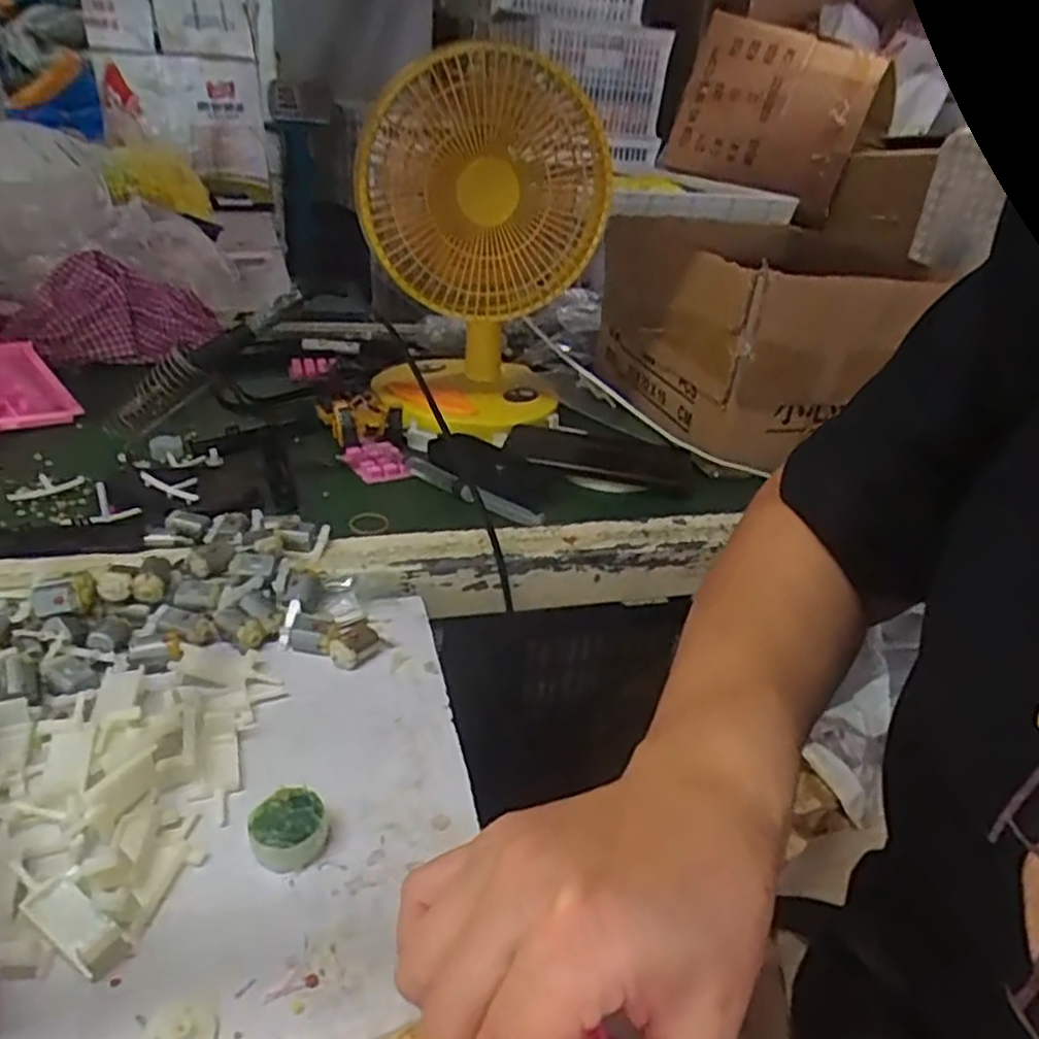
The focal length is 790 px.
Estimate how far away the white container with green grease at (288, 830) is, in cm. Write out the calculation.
Endpoints: (287, 787), (287, 873)
True size ~ 3.8 cm
Apparent size = 873 - 787 = 86 px
Distance = focal length * true size / apparent size = 790 * 3.8 / 86 = 34.9 cm
